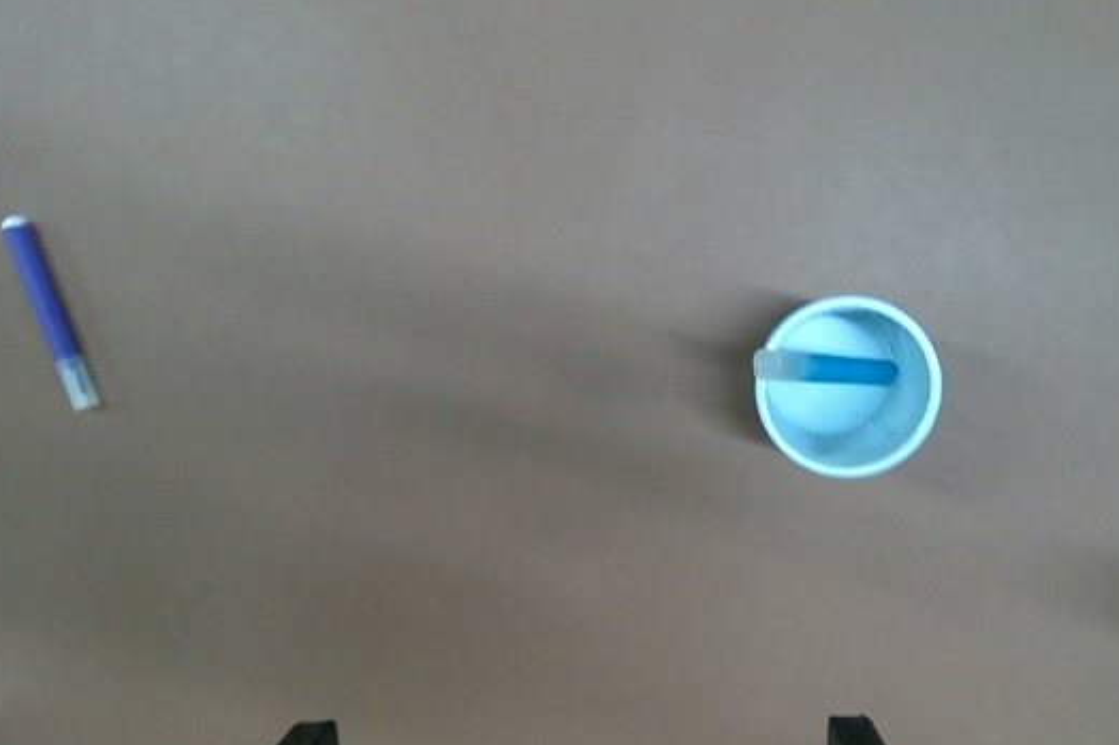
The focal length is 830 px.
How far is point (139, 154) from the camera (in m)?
0.530
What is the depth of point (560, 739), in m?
0.572
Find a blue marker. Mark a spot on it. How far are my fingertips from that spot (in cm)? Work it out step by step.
Where the fingertips would meet: at (585, 731), depth ≈ 16.4 cm
Blue marker: at (20, 233), depth ≈ 54.0 cm
Ahead = object depth − fingertip depth = 54.0 − 16.4 = 37.6 cm
Right of the fingertips ≈ -39.7 cm
Down from the fingertips ≈ -18.9 cm
Straight-line distance = √(ahead² + right² + down²) = √(37.6² + (-39.7)² + (-18.9)²) = 57.9 cm
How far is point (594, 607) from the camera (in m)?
0.550
